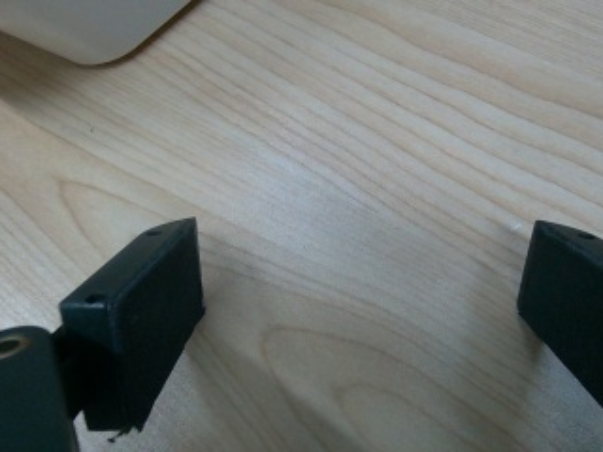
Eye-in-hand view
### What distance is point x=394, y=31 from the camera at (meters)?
Approx. 0.147 m

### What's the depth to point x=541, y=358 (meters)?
Approx. 0.093 m

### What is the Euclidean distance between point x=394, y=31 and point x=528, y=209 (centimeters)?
Approx. 8.1 cm

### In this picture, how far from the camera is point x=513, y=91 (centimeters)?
Approx. 13.1 cm

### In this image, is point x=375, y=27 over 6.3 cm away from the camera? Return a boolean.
True

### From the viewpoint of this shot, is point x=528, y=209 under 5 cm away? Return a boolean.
False

